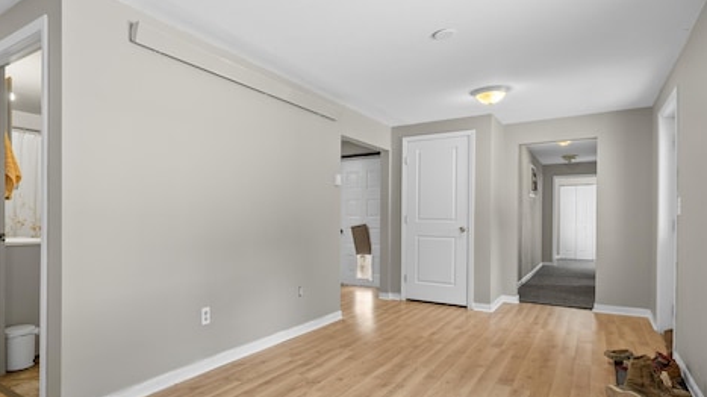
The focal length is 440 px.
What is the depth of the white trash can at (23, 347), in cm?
317.0
